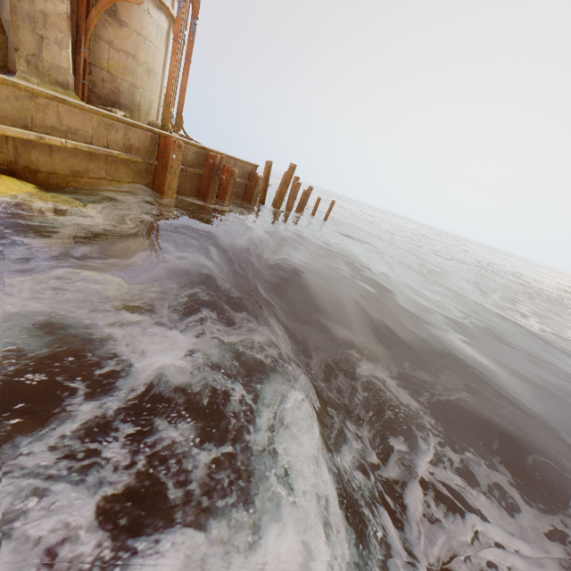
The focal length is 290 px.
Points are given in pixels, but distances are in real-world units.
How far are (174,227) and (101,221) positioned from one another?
2773 mm

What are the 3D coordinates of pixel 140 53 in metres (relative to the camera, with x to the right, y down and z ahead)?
(-4.09, -6.53, 8.05)

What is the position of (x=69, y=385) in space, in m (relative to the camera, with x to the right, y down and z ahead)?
(-1.70, 0.79, 2.24)

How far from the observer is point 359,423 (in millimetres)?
3500

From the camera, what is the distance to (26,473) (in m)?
1.71

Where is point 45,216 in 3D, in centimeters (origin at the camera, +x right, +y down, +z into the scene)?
(-398, -115, 474)

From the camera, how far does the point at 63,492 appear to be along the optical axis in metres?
1.81

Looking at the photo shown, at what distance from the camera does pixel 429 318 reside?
8.32m

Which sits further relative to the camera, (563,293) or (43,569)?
(563,293)

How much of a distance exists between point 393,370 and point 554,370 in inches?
233

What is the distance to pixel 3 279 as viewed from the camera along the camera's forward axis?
153 inches

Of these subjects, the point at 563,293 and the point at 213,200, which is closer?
the point at 213,200

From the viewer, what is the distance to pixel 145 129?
6.42m

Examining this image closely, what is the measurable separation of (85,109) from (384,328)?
24.3 feet

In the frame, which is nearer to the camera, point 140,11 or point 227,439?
point 227,439

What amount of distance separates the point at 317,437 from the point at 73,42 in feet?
32.3

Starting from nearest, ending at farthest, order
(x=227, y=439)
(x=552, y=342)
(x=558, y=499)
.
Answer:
(x=227, y=439) < (x=558, y=499) < (x=552, y=342)

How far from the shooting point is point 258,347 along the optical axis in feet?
14.1

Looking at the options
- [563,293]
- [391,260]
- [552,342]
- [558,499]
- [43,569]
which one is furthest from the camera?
[563,293]

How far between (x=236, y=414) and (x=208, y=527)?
41.3 inches

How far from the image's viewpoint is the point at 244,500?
1.97 meters

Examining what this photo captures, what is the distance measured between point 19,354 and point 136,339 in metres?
0.91

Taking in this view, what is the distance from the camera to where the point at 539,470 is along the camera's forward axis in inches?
147
